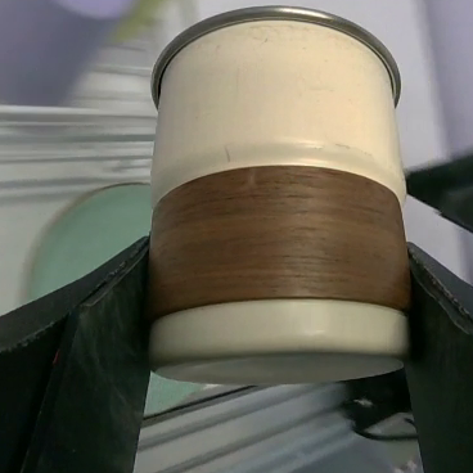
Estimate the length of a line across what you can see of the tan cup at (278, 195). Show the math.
Real size ≈ 6.2 cm
Endpoints: (153, 195), (404, 195)
Size in the image = 404 - 153 = 251 px
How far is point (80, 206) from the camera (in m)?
0.415
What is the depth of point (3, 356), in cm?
6.6
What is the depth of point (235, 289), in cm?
9.7
